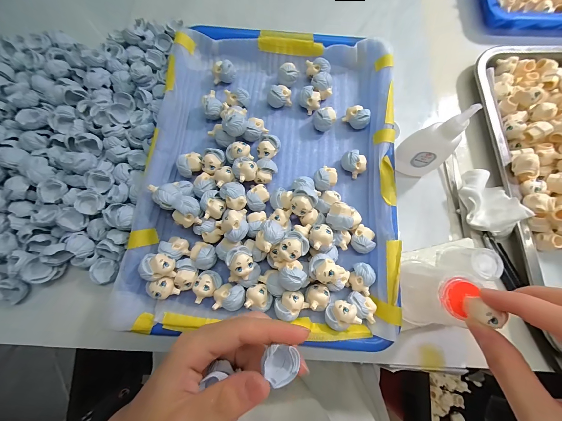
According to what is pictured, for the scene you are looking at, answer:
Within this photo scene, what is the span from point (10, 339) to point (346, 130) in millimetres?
399

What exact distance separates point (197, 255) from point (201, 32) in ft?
0.86

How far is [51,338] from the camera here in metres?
0.23

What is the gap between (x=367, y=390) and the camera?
12.17 inches

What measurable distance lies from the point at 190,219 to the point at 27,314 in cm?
18.9

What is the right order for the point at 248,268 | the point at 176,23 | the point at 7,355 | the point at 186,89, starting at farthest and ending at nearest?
the point at 7,355 > the point at 176,23 > the point at 186,89 > the point at 248,268

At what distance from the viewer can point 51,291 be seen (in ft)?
0.77

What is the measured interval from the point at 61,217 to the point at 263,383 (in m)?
0.24

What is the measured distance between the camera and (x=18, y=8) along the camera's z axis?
0.33 meters

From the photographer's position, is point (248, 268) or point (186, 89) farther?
point (186, 89)

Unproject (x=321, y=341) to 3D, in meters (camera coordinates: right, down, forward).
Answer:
(0.035, 0.111, 0.201)

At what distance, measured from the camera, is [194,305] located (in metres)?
0.22

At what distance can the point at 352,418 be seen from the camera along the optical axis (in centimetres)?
26.6

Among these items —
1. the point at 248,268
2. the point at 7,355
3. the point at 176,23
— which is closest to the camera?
the point at 248,268

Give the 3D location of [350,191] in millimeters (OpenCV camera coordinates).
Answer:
(77, -21, 263)

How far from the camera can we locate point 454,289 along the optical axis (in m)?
0.17

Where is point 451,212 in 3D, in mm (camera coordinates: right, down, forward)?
(189, 2, 262)

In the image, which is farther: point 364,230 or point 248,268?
point 364,230

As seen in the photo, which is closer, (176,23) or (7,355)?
(176,23)

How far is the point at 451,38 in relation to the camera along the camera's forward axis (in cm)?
32.3

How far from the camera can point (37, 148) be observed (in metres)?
0.25

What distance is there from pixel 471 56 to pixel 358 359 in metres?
0.39

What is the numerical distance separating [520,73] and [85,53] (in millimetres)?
513
